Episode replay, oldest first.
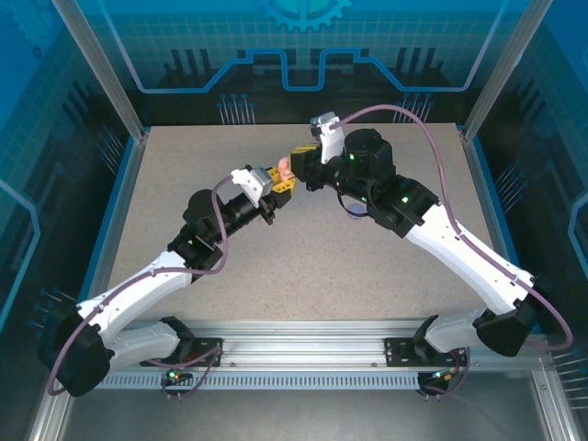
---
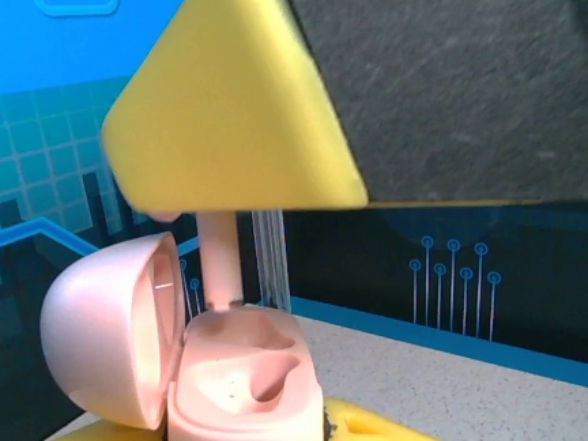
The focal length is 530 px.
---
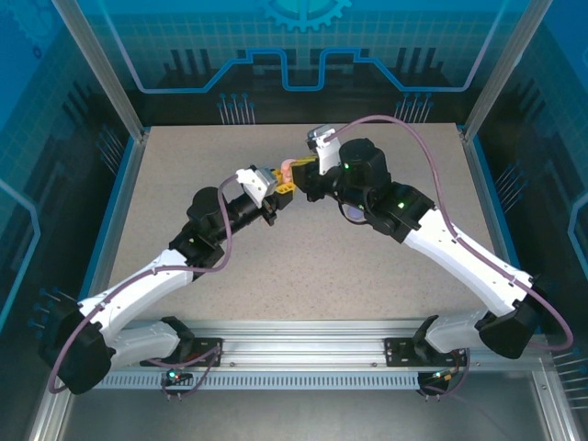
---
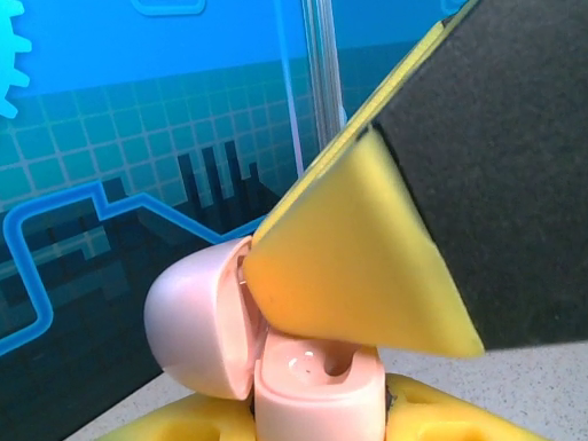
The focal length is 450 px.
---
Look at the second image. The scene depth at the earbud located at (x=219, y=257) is 3.3 inches.
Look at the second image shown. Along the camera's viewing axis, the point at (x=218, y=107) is 2.6 inches out.
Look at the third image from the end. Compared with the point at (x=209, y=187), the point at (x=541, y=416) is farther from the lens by 21.0 inches.
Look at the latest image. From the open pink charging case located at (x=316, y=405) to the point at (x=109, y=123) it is 22.8 inches.
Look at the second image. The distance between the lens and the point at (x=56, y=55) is 23.1 inches.
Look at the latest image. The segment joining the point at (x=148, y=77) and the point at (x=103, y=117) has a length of 3.3 inches.
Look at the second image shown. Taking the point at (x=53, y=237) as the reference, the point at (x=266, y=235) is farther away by 12.2 inches.
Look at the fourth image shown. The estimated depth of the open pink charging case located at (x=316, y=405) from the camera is 2.2 inches.
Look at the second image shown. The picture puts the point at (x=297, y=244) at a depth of 36.0 inches.
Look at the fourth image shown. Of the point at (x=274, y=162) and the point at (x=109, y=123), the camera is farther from the point at (x=274, y=162).
